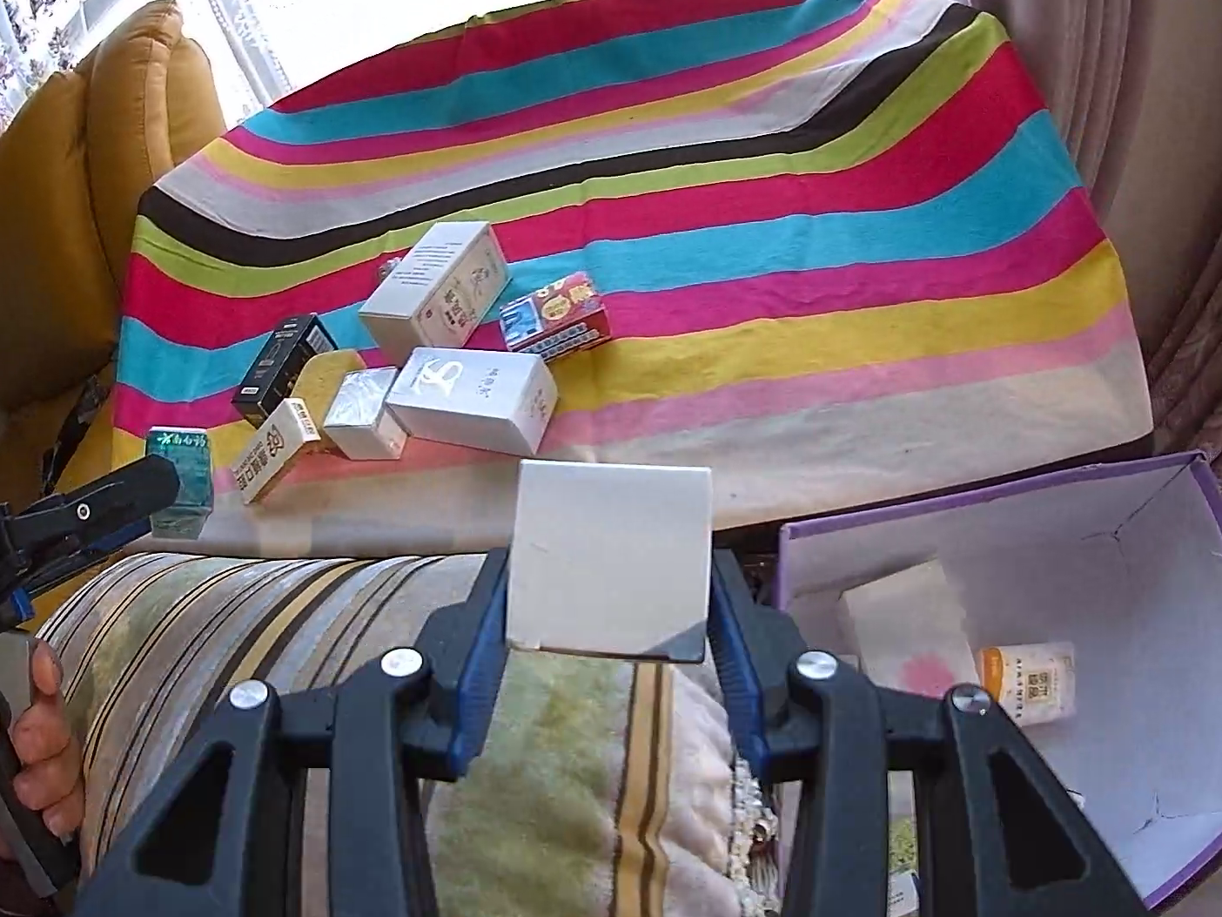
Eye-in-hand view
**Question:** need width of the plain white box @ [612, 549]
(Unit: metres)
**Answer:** roughly 0.040 m

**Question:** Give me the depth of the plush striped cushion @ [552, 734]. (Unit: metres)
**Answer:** roughly 0.137 m

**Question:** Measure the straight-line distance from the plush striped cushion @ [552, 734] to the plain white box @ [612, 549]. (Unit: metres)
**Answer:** roughly 0.077 m

